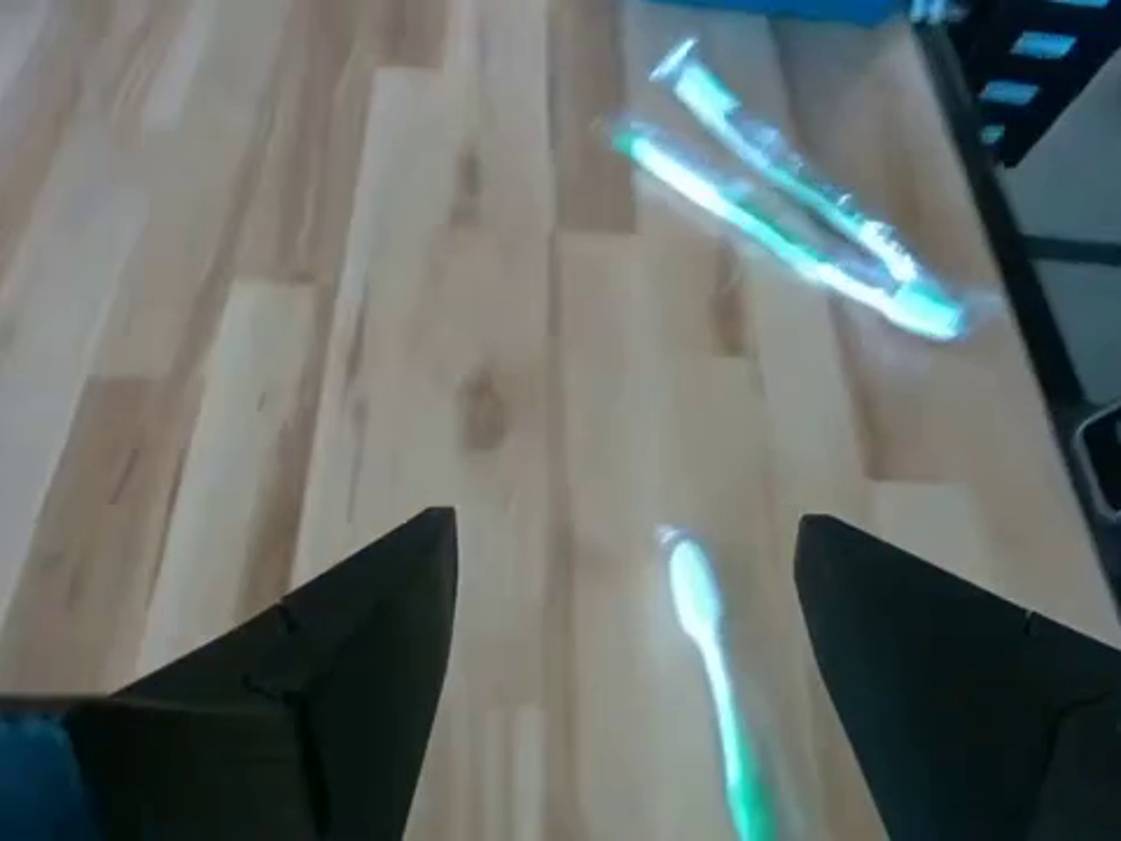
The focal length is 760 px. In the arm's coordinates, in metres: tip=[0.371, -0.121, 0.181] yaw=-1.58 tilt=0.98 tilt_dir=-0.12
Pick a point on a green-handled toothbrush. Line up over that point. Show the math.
Green-handled toothbrush: pixel (708, 655)
Where the gripper would land: (509, 778)
Offset right in the image ≈ 0.066 m
Offset up in the image ≈ 0.039 m
Image right, in the arm's axes = (cos(yaw), sin(yaw)) = (cos(-1.58), sin(-1.58)) = (-0.009, -1.000)
Image up, in the arm's axes = (-sin(yaw), cos(yaw)) = (1.000, -0.009)
Move = offset right × image right + offset up × image up = 0.066 × (-0.009, -1.000) + 0.039 × (1.000, -0.009) = (0.038, -0.066) m
Target = tip + move = (0.371, -0.121) + (0.038, -0.066) = (0.409, -0.187) m
Distance to move = √(0.038² + (-0.066)²) = 0.076 m
Already lined up (within 0.02 m)? 0.076 ≥ 0.02, so no
